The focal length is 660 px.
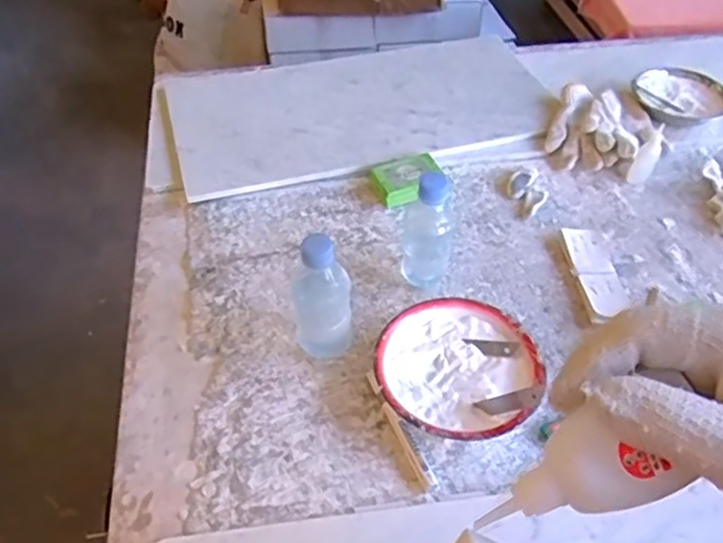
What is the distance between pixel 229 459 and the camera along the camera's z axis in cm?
66.9

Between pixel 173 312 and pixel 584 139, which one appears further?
pixel 584 139

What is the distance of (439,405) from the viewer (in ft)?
2.245

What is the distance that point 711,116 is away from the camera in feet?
3.549

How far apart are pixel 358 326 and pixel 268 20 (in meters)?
1.443

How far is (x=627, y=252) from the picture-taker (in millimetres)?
897

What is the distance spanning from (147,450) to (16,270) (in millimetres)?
1565

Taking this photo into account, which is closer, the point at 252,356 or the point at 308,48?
the point at 252,356

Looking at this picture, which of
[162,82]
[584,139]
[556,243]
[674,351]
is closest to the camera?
[674,351]

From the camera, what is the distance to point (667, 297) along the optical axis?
83.4cm

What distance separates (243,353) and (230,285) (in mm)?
105

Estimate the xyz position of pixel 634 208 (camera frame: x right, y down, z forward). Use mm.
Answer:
(398, -92, 962)

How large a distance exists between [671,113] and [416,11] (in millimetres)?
1073

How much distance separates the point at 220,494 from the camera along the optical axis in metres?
0.644

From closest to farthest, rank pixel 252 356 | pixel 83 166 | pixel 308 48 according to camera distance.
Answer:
pixel 252 356
pixel 308 48
pixel 83 166

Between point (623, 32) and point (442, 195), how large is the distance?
4.474ft

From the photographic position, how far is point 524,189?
3.159ft

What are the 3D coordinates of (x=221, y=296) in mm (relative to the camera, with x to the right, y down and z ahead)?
(-173, 31, 816)

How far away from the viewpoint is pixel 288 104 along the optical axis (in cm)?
110.5

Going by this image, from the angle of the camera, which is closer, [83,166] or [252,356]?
[252,356]

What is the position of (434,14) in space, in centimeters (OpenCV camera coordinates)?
(22.5, -78.8, 202.4)

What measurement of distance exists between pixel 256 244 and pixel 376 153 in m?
0.253

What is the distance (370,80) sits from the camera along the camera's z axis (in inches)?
44.97
